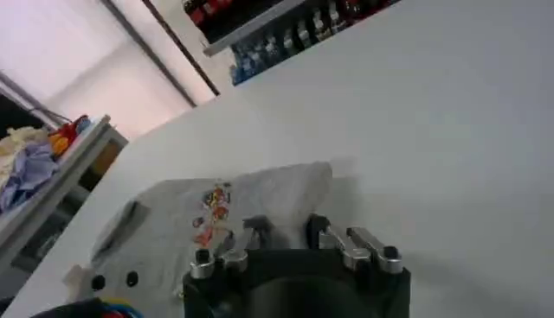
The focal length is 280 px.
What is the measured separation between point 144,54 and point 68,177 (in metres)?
1.315

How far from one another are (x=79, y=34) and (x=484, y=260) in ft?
7.909

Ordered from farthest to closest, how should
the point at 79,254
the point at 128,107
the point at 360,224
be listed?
the point at 128,107
the point at 79,254
the point at 360,224

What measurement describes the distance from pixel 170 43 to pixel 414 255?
80.62 inches

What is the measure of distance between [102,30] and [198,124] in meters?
1.872

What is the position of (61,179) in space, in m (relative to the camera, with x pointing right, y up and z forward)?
(-0.687, -0.052, 0.880)

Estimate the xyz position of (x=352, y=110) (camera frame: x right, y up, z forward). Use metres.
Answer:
(0.077, 0.055, 0.295)

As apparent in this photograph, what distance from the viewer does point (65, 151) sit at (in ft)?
3.315

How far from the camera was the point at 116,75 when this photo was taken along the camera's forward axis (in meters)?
2.053

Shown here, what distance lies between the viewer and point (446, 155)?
205 millimetres

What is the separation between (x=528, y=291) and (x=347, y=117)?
19.7 centimetres

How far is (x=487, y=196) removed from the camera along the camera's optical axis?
0.171 m

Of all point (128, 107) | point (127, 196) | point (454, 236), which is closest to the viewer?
point (454, 236)

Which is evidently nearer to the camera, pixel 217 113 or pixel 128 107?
pixel 217 113

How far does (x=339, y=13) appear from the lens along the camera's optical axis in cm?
111.1

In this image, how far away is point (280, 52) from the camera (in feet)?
4.083

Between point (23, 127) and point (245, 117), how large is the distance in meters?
1.175

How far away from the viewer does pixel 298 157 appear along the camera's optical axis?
29.1cm

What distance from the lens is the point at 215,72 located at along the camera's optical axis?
77.84 inches

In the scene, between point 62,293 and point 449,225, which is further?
point 62,293

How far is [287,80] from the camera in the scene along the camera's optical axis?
41.6 centimetres

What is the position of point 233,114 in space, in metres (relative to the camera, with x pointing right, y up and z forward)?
(-0.070, 0.075, 0.438)
